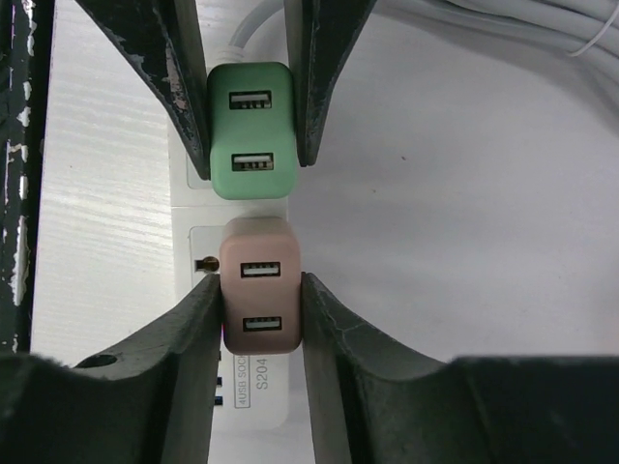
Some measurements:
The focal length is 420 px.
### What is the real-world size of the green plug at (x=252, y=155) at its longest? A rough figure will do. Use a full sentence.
The length of the green plug at (x=252, y=155) is about 4 cm.

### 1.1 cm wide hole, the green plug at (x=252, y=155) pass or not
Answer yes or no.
No

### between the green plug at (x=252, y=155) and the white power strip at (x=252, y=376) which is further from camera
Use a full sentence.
Of the green plug at (x=252, y=155) and the white power strip at (x=252, y=376), the more distant from the viewpoint is the white power strip.

